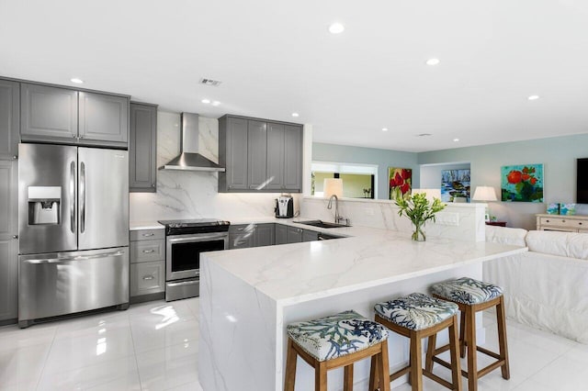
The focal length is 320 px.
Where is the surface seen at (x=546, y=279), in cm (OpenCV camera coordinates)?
(233, 78, 299)

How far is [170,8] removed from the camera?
1941 millimetres

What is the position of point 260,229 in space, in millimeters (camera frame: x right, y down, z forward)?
(-470, 483, 4527)

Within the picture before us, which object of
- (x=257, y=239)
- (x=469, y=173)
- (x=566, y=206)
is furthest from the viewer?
(x=469, y=173)

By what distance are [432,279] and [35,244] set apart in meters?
3.64

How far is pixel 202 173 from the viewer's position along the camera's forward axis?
4.79 meters

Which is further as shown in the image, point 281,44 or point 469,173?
point 469,173

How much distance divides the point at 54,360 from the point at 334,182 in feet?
11.1

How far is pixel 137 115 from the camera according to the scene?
12.9 ft

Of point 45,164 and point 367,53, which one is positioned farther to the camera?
point 45,164

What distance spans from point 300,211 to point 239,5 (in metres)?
3.67

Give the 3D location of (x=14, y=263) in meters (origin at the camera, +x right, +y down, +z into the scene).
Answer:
(-2.72, 0.66, 3.13)

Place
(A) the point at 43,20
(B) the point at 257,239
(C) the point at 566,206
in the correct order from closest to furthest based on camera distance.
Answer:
1. (A) the point at 43,20
2. (B) the point at 257,239
3. (C) the point at 566,206

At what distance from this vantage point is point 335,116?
4703 mm

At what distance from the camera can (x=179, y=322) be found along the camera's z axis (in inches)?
129

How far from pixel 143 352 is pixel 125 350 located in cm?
18

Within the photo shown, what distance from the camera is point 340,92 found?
11.7 ft

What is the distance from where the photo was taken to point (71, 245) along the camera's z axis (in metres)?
3.30

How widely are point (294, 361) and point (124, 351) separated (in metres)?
1.86

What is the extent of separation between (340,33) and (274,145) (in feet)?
9.32

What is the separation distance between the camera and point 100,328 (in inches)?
124

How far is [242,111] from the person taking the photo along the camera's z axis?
14.4 feet

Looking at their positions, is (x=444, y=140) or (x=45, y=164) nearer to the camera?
(x=45, y=164)
